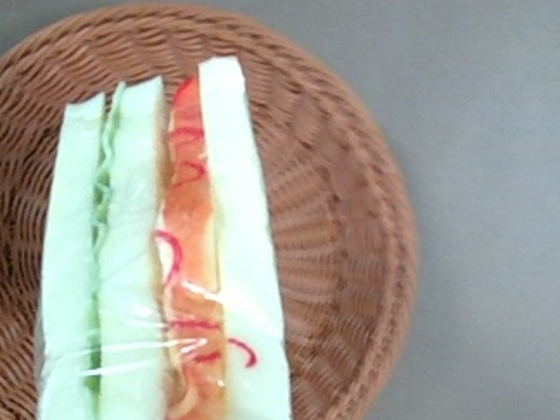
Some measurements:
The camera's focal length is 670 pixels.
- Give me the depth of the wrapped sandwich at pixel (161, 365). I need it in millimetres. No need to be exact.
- Approximately 124 millimetres
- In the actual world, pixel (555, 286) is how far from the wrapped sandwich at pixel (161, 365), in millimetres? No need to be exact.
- Approximately 362 millimetres
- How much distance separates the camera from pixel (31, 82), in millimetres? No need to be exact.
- Approximately 385 millimetres
